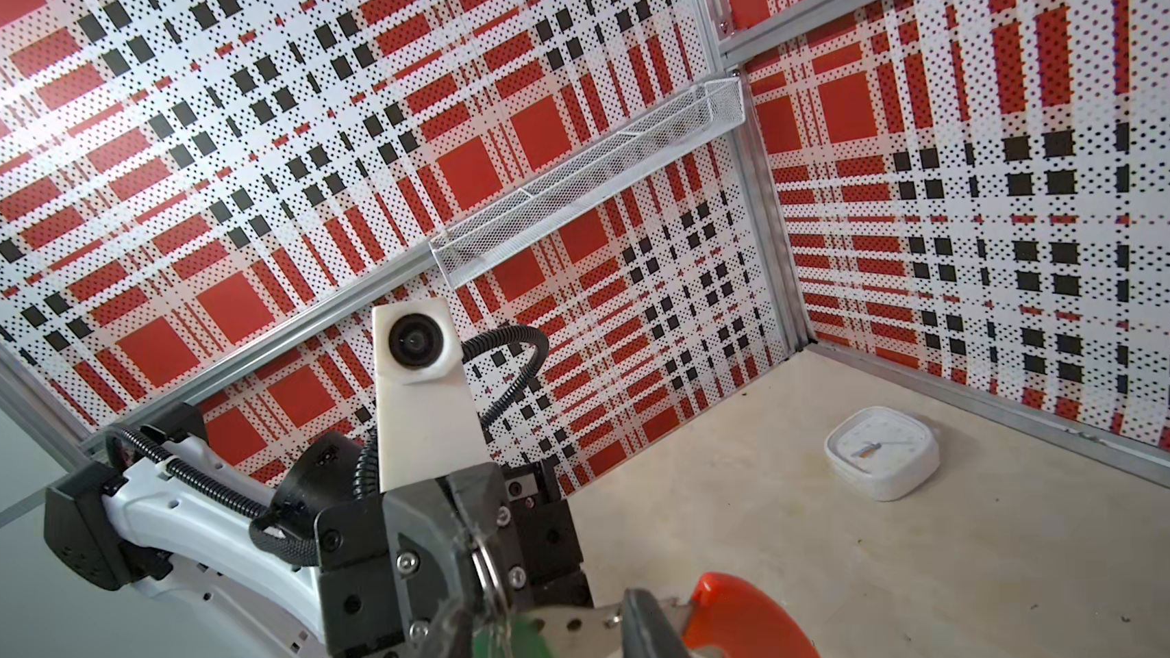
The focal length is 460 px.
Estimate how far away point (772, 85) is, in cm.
63.6
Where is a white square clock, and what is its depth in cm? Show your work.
Pixel: (882, 450)
Endpoints: (845, 480), (921, 423)
Size in the image = sqrt((921 - 845)^2 + (480 - 423)^2) = 95 px
Real size ≈ 9.9 cm
Depth = focal length * real size / size in the image = 460 * 9.9 / 95 = 47.9 cm
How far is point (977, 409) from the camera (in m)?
0.548
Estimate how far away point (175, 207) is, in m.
0.578
